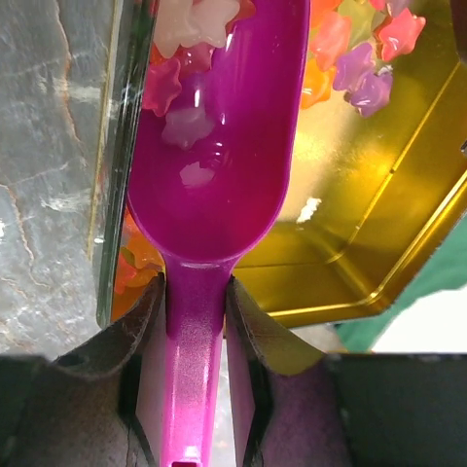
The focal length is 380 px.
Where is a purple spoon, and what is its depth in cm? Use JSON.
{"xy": [205, 201], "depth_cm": 13.4}
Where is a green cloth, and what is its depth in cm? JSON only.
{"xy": [449, 269], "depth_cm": 48.4}
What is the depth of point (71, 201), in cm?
17.0
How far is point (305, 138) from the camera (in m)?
0.218
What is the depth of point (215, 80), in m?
0.131
